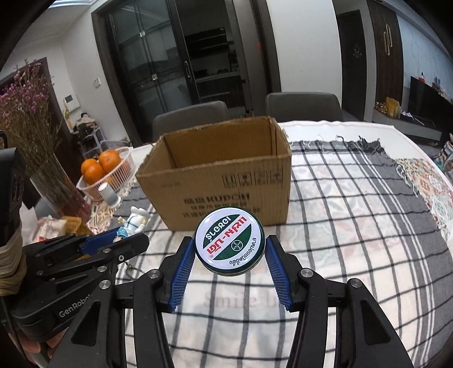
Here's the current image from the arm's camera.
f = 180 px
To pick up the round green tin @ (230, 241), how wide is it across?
47 mm

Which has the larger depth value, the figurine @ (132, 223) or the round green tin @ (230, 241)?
the figurine

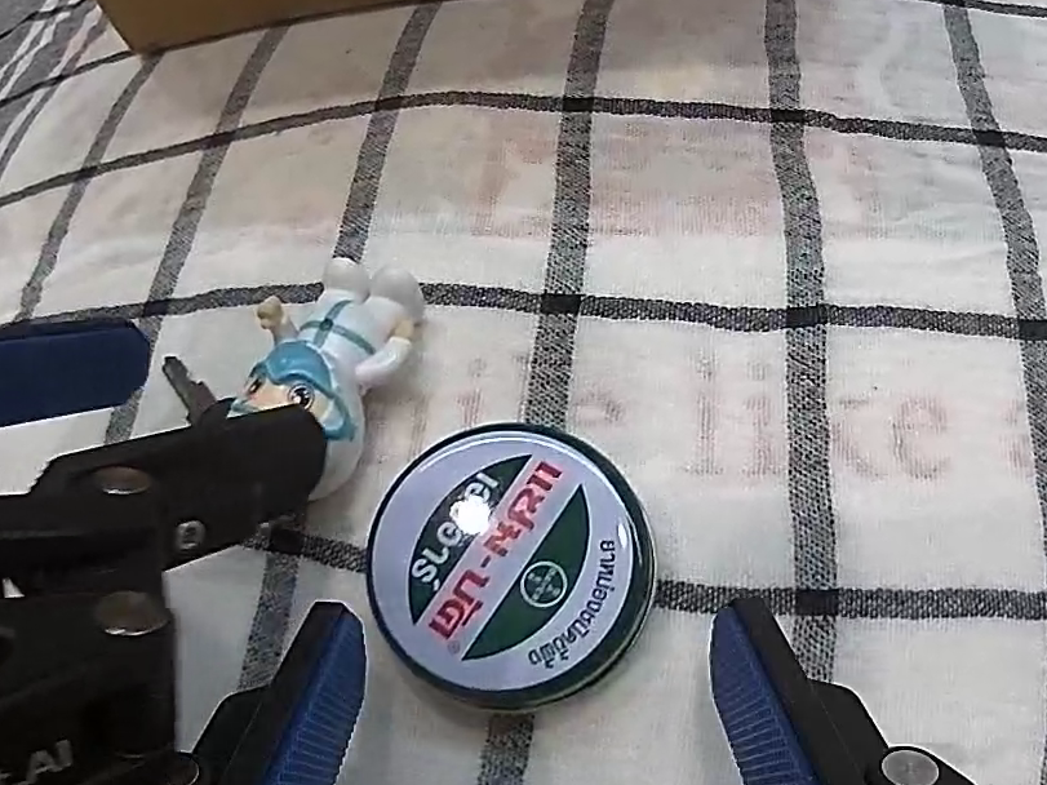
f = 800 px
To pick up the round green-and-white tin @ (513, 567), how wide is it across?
48 mm

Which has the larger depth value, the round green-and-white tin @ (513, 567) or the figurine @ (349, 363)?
the figurine

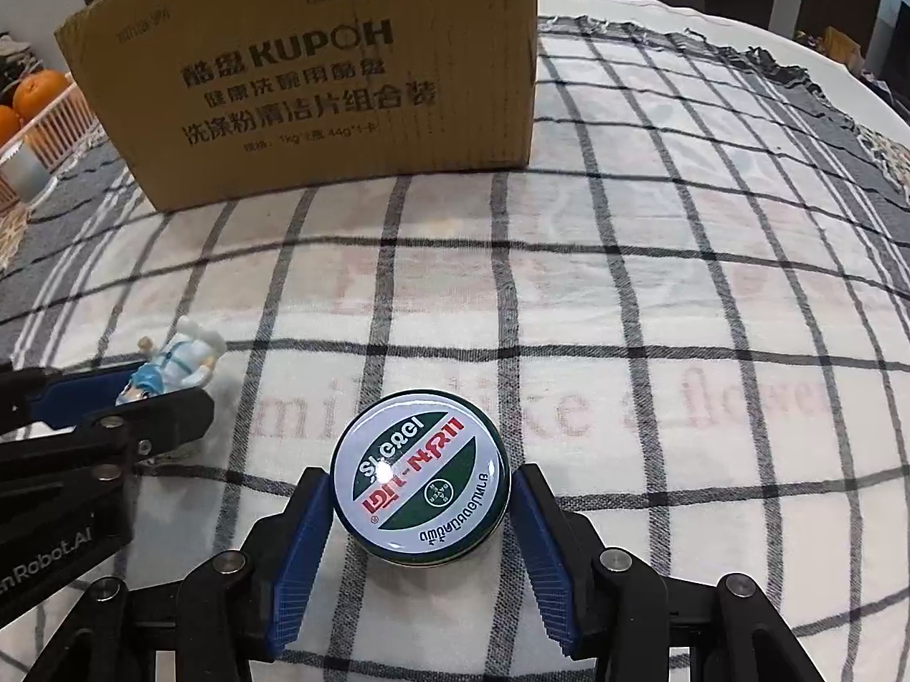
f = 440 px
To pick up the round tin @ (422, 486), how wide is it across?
45 mm

